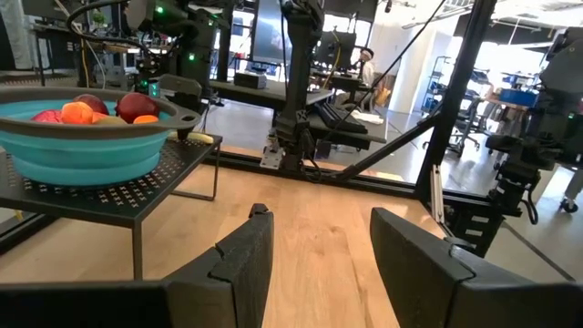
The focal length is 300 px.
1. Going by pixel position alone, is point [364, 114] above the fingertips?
yes
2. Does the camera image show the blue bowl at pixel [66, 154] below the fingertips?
no
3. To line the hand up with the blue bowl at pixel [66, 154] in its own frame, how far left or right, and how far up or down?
0.223 meters left, then 0.027 meters down
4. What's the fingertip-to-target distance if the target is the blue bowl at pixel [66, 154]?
0.277 meters
